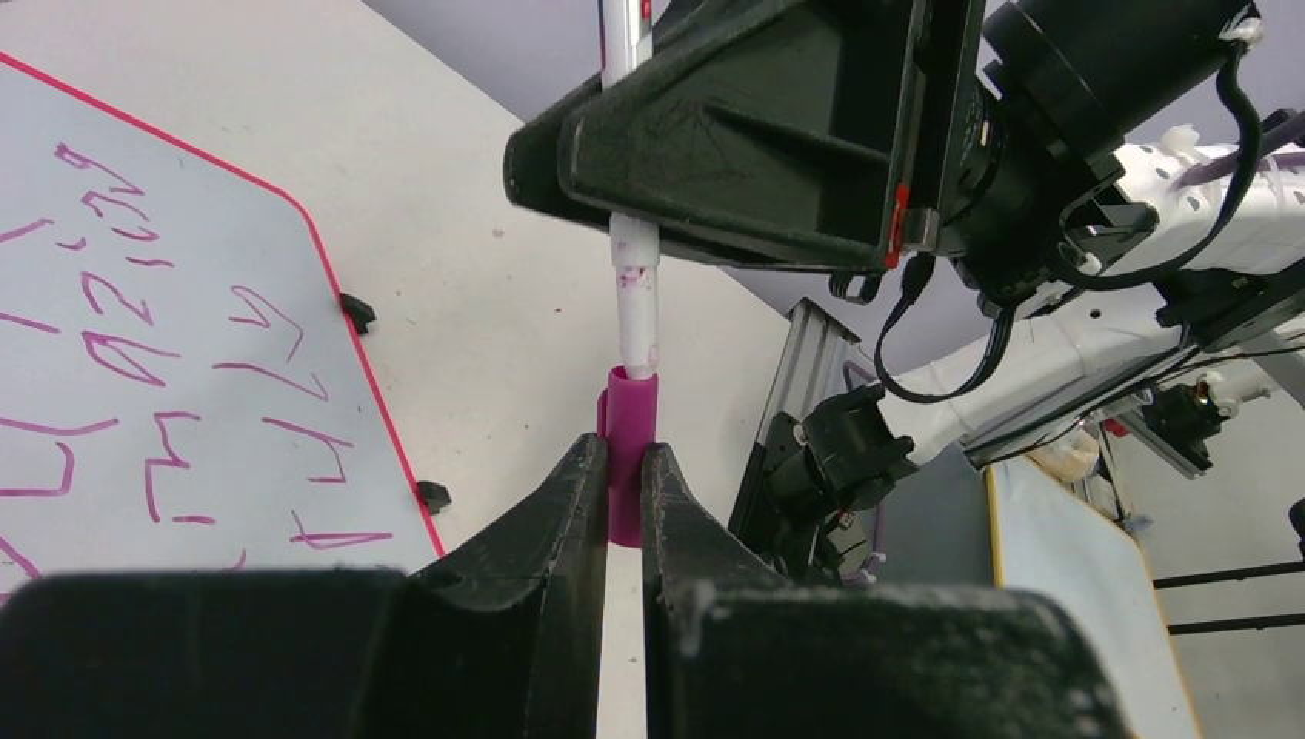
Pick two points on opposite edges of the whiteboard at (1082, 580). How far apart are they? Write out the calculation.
Actual size ≈ 32.9 cm
Endpoints: (989, 479), (1189, 697)
Apparent size = √((1189 − 989)² + (697 − 479)²) = 296 px
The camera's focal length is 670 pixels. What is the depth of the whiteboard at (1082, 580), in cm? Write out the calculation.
Depth = focal length × actual size / apparent size = 670 × 32.9 / 296 = 74.5 cm
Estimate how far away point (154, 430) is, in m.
0.286
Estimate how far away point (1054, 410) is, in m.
0.657
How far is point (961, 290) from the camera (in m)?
0.765
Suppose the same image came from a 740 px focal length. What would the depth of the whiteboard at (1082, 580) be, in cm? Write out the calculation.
Depth = focal length × actual size / apparent size = 740 × 32.9 / 296 = 82.2 cm
